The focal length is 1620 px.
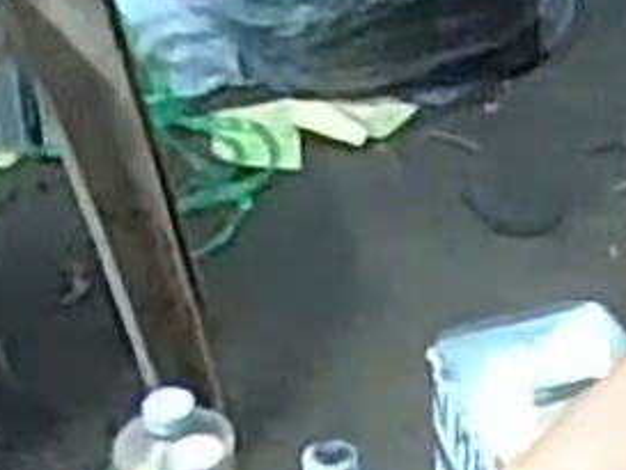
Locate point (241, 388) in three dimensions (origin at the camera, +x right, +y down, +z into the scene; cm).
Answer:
(-5.1, 11.2, 119.3)

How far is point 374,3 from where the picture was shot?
160.5 centimetres

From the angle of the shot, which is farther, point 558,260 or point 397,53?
point 397,53

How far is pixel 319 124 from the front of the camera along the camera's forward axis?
63.16 inches

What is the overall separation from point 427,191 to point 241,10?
10.05 inches

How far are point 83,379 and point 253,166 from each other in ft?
1.101

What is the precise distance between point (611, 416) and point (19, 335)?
1.054 meters

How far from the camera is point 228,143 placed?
1.586 metres

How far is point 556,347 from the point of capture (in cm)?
87.7

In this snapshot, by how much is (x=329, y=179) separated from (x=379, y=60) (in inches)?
5.97

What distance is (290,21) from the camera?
1.583 m

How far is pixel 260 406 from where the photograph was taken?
3.900 ft

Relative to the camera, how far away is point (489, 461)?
0.832 m

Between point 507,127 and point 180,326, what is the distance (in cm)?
61.0

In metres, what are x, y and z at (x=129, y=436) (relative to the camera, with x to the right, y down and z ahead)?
(-0.110, 0.121, 0.987)

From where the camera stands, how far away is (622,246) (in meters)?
1.382

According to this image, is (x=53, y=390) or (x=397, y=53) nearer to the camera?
(x=53, y=390)

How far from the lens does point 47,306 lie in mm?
1347

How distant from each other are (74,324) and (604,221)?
47.3 cm

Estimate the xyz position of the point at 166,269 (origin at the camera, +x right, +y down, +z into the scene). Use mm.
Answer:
(-98, 23, 1092)
